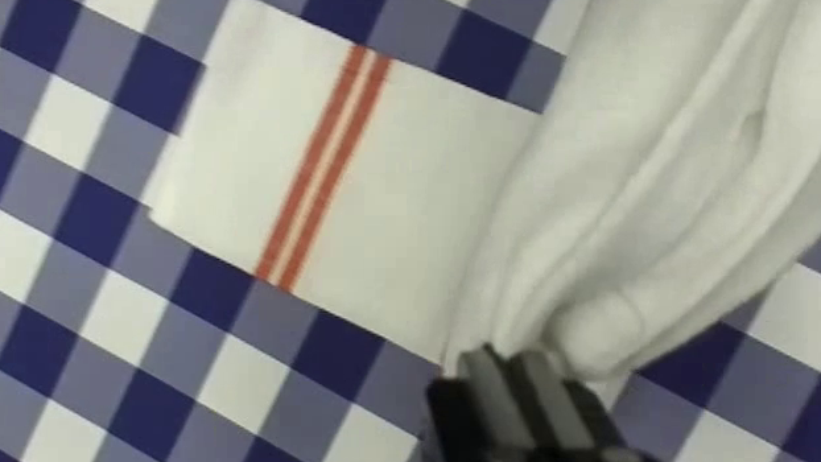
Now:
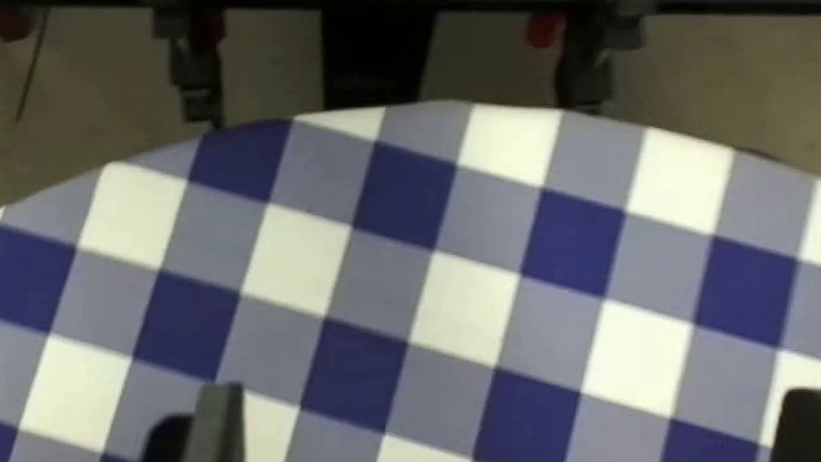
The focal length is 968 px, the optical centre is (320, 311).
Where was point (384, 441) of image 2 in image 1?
out of view
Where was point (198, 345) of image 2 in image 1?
out of view
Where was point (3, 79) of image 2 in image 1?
out of view
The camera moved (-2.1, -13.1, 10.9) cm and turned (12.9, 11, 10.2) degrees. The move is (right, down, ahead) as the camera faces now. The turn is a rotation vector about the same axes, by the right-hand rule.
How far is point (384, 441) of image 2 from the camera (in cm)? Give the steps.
In image 1: out of view, so can't triangulate
Depth ≈ 44.8 cm
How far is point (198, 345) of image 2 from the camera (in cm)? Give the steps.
In image 1: out of view, so can't triangulate
Depth ≈ 45.8 cm
